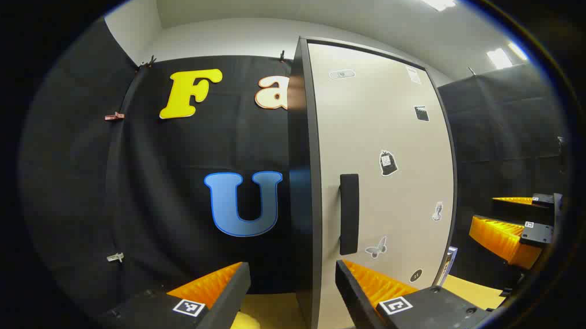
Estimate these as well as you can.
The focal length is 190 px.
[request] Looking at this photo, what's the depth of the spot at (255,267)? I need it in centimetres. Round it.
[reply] approximately 68 centimeters
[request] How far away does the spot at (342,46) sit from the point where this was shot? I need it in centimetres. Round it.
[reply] approximately 34 centimeters
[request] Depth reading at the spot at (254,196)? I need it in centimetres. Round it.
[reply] approximately 73 centimeters
